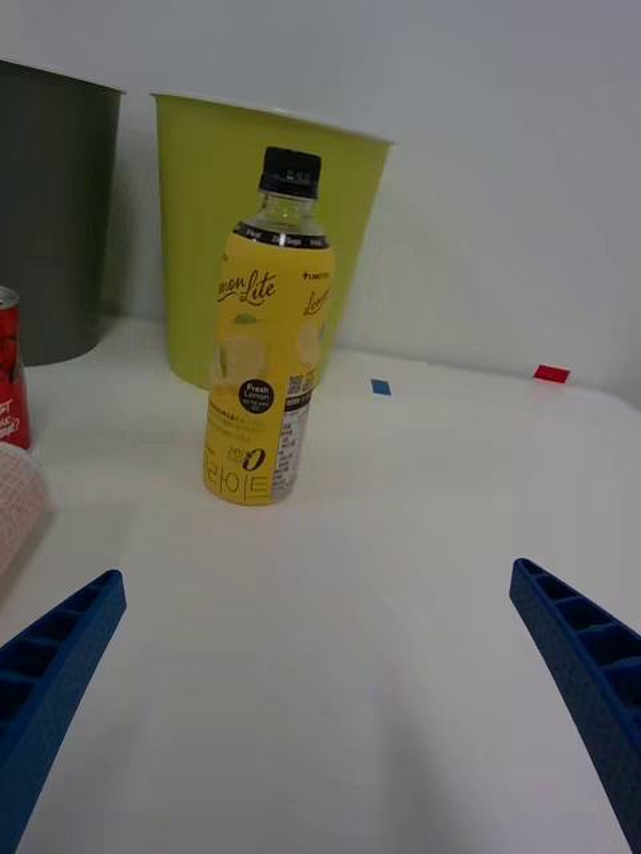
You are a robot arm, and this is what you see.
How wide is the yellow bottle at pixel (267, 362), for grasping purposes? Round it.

6 centimeters

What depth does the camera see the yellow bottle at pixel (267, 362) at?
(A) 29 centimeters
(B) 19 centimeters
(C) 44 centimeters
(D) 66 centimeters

A

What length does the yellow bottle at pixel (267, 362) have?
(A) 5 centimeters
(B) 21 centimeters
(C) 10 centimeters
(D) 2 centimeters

B

